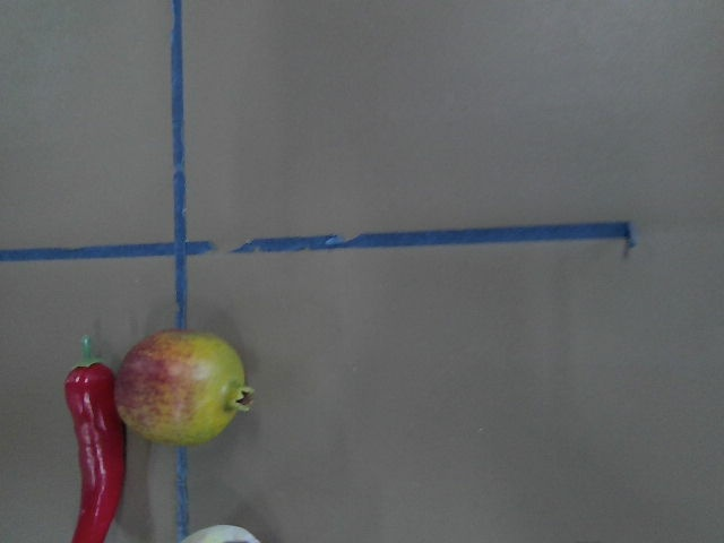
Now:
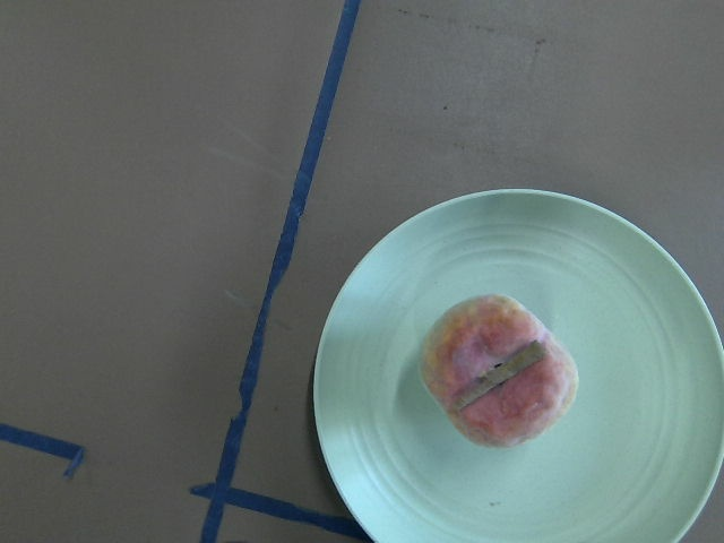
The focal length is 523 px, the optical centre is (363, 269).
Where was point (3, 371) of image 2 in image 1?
[514, 177]
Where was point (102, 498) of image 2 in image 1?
[669, 266]
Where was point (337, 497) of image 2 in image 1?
out of view
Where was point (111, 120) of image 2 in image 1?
out of view
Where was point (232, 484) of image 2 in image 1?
out of view
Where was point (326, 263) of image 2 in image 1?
out of view
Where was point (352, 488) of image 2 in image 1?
out of view
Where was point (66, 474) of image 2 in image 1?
[621, 253]
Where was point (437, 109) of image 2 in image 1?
out of view
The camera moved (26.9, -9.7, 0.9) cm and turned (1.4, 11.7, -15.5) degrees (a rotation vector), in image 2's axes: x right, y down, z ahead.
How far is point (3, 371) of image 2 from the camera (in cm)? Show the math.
Same point in image 1: (514, 177)
Lens distortion: small
Corrected for the turn = (514, 177) rotated by (-1.4, -11.7, 15.5) degrees = (421, 221)
Parallax in x = 421 - 3 = 418 px
Pixels from centre = 421 - 363 = 58 px
Depth = (focal length * move right - pixels from centre * move ahead) / parallax = (523 * 26.9 - 58 * 0.9) / 418 = (14068.7 - 52.2) / 418 = 14016.5 / 418 = 33.5 cm
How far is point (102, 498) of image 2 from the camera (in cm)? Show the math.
Same point in image 1: (669, 266)
Lens distortion: small
Corrected for the turn = (669, 266) rotated by (-1.4, -11.7, 15.5) degrees = (530, 340)
Parallax in x = 530 - 102 = 428 px
Pixels from centre = 530 - 363 = 167 px
Depth = (focal length * move right - pixels from centre * move ahead) / parallax = (523 * 26.9 - 167 * 0.9) / 428 = (14068.7 - 150.3) / 428 = 13918.4 / 428 = 32.5 cm
